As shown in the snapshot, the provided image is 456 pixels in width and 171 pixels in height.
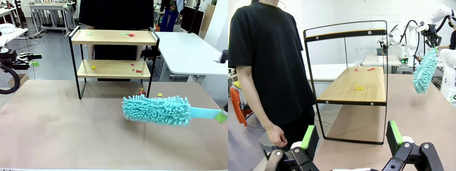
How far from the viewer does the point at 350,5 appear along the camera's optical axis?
280.8cm

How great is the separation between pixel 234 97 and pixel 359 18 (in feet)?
10.304

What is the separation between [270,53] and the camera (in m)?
0.442

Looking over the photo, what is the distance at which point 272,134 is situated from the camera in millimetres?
475

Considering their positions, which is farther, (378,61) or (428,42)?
(378,61)

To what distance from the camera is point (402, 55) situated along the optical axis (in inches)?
91.41

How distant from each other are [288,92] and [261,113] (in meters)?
0.151

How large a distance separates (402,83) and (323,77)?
67.3 centimetres

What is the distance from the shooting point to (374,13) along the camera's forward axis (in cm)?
277.6

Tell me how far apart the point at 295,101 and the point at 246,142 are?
152.6cm

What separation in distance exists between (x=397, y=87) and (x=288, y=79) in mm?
639

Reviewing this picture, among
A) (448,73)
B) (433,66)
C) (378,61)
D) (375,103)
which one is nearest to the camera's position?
(375,103)

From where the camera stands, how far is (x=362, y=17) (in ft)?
9.438

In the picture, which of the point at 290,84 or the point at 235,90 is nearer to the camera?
the point at 290,84

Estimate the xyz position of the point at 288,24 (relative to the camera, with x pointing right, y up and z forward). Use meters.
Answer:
(-0.276, 0.332, 0.535)

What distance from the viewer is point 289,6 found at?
5.005 ft

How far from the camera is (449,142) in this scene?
0.315m

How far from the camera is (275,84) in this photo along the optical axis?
483 millimetres

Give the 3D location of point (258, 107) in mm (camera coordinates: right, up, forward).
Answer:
(-344, -60, 435)

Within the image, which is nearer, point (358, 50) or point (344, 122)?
point (344, 122)

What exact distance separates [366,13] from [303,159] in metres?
3.452

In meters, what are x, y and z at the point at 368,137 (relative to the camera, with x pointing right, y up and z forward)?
(0.081, -0.158, 0.422)

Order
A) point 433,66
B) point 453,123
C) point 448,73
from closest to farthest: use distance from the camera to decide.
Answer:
point 453,123 < point 433,66 < point 448,73
